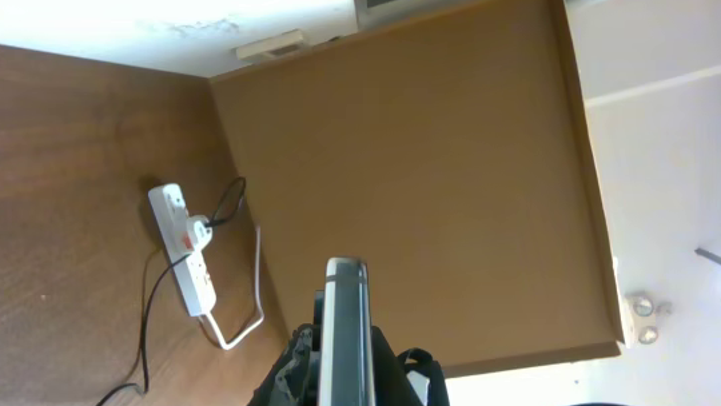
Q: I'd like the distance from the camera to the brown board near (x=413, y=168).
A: Approximately 0.979 meters.
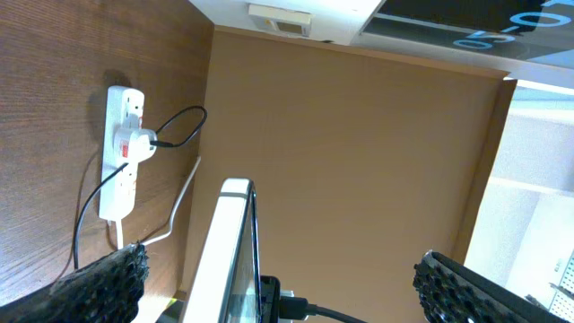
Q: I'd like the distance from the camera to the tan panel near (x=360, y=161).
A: Approximately 0.783 meters.
